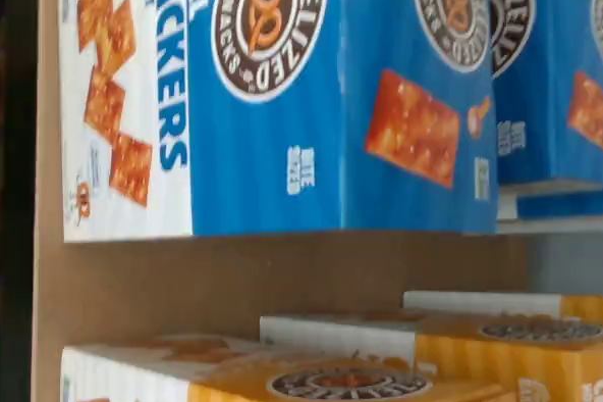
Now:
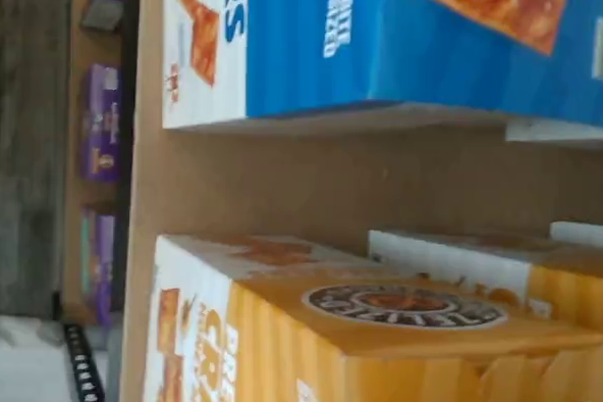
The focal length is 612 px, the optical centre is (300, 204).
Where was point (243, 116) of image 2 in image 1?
[189, 235]
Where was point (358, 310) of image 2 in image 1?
[322, 393]
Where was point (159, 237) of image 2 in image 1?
[65, 349]
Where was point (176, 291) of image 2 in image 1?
[104, 400]
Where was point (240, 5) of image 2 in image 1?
[181, 142]
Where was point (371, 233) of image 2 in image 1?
[262, 319]
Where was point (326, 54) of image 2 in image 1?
[290, 192]
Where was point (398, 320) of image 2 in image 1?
[360, 396]
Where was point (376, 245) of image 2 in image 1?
[269, 330]
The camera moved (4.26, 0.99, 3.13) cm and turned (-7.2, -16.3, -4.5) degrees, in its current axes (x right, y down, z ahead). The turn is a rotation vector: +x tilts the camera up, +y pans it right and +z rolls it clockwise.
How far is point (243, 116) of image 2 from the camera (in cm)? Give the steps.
In image 1: (189, 235)
Lens distortion: small
With the camera's turn undone = (189, 235) rotated by (7.2, 16.3, 4.5) degrees = (366, 156)
Shift in x = 366 - 243 = 123 px
Pixels from centre = 366 - 300 = 66 px
Depth = (focal length * move right - pixels from centre * move ahead) / shift = (612 * 4.26 - 66 * 3.13) / 123 = (2607.12 - 206.58) / 123 = 2400.54 / 123 = 19.5 cm
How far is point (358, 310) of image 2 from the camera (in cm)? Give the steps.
In image 1: (322, 393)
Lens distortion: small
With the camera's turn undone = (322, 393) rotated by (7.2, 16.3, 4.5) degrees = (487, 326)
Shift in x = 487 - 358 = 129 px
Pixels from centre = 487 - 300 = 187 px
Depth = (focal length * move right - pixels from centre * move ahead) / shift = (612 * 4.26 - 187 * 3.13) / 129 = (2607.12 - 585.31) / 129 = 2021.81 / 129 = 15.7 cm
